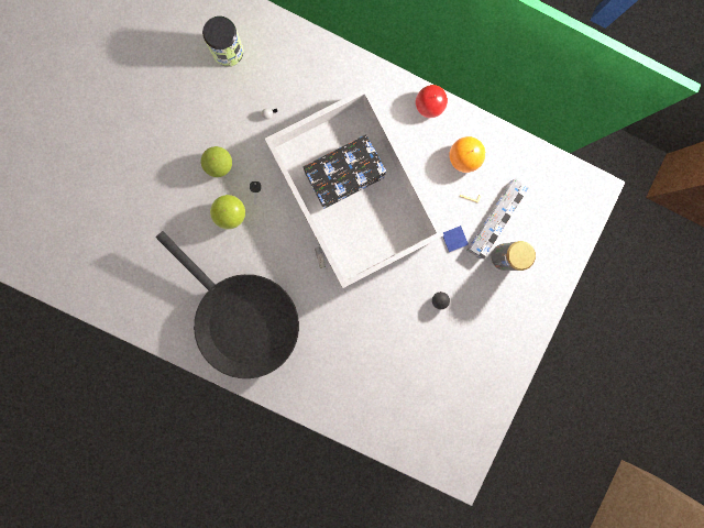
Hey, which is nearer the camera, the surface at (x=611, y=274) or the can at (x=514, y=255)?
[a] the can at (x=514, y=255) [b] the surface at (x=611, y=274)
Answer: [a]
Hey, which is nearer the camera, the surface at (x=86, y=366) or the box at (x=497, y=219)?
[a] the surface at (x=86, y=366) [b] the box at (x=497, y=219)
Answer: [b]
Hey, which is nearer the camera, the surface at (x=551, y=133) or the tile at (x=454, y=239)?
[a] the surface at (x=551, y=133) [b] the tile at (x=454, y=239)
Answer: [b]
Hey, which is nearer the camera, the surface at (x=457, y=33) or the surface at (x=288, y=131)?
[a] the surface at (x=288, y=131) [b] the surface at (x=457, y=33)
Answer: [a]
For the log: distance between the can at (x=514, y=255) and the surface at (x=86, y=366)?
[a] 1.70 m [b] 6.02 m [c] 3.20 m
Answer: [a]
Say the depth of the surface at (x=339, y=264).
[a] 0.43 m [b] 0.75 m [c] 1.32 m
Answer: [c]
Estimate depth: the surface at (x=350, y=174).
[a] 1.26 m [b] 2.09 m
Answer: [a]
